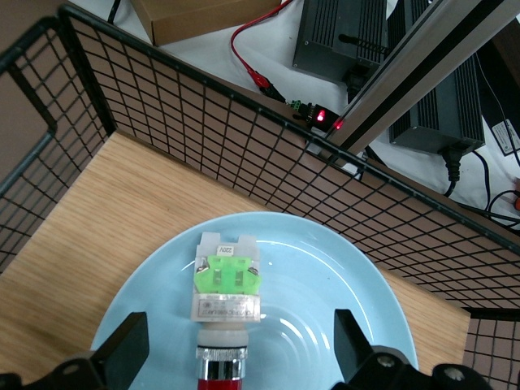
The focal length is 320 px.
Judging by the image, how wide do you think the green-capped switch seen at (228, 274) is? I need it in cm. 1.9 centimetres
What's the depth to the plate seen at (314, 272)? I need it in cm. Looks like 20.6 centimetres.
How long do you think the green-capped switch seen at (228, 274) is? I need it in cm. It's 3.5 centimetres long.
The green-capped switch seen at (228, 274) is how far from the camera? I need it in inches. It's about 6.7 inches away.
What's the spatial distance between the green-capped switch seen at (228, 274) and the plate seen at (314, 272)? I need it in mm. Estimated: 64 millimetres.
